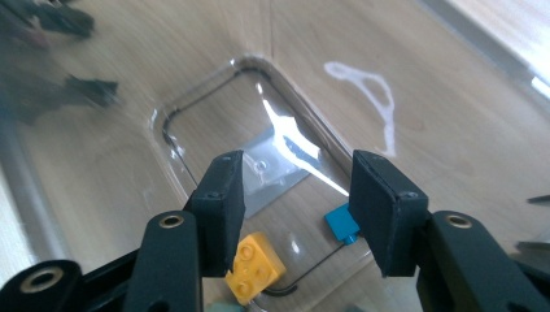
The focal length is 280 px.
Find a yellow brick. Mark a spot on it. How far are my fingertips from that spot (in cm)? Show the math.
Where the fingertips would meet: pixel (296, 172), depth ≈ 11.2 cm
Yellow brick: pixel (258, 267), depth ≈ 17.6 cm
Forward = object depth − fingertip depth = 17.6 − 11.2 = 6.4 cm
Right of the fingertips ≈ -1.8 cm
Down from the fingertips ≈ 6.3 cm
Straight-line distance = √(forward² + right² + down²) = √(6.4² + (-1.8)² + 6.3²) = 9.2 cm
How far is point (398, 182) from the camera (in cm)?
7.9
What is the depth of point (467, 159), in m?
0.215
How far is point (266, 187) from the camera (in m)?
0.216
